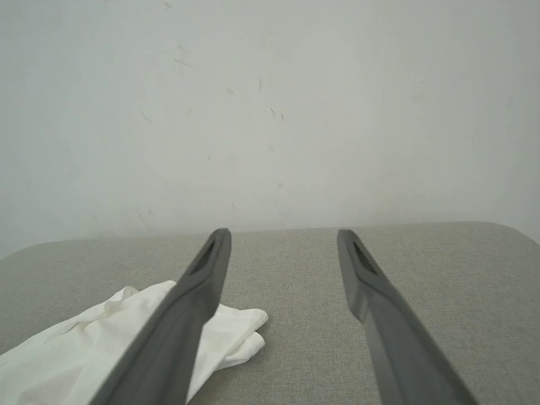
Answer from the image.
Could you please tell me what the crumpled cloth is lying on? A grey, fabric-like surface.
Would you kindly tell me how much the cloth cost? Sorry, the photo can't show its price.
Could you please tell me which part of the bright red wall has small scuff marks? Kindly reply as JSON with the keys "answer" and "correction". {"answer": "There are scuff marks around the middle of the wall, with some towards the upper left.", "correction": "The wall isn't bright red; it is a pale, whitish grey."}
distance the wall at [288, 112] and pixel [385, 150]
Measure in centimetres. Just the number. 21.6
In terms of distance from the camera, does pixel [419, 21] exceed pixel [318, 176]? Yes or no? no
